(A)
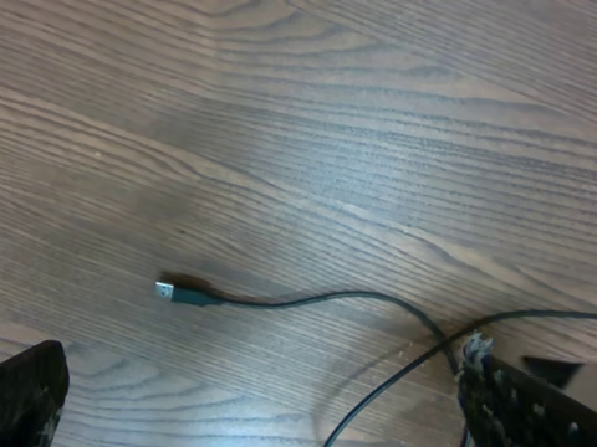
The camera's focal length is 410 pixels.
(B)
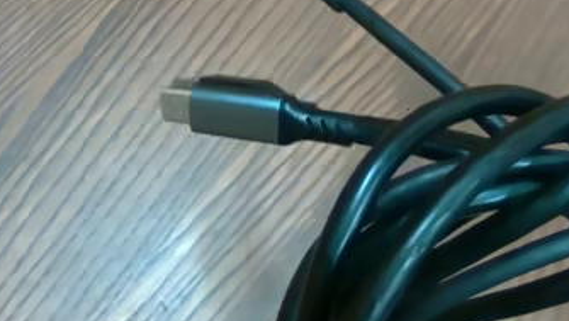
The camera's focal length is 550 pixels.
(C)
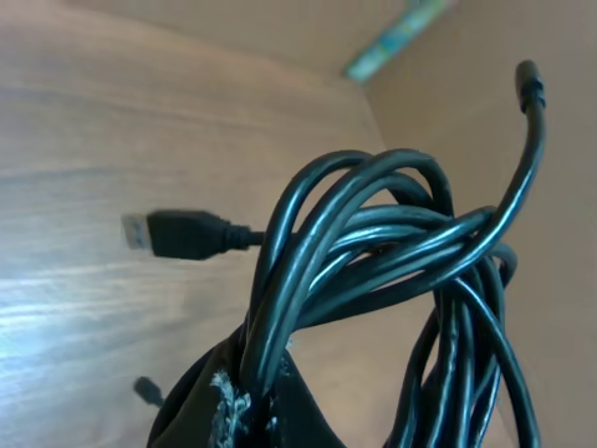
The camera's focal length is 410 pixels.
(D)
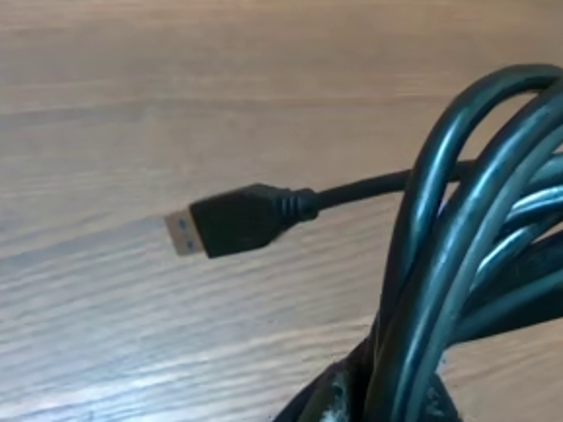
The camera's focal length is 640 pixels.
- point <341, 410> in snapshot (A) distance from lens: 0.315 m
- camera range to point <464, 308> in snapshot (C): 0.117 m
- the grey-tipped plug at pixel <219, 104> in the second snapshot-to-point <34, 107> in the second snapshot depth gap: 0.205 m
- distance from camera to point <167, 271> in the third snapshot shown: 0.450 m
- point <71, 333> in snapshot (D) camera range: 0.440 m
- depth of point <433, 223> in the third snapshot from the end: 0.081 m
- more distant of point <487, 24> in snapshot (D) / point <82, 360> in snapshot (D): point <487, 24> in snapshot (D)
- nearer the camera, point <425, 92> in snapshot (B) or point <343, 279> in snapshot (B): point <343, 279> in snapshot (B)
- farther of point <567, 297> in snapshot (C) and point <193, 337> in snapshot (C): point <567, 297> in snapshot (C)
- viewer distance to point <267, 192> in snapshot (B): 0.322 m
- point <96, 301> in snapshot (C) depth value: 0.389 m
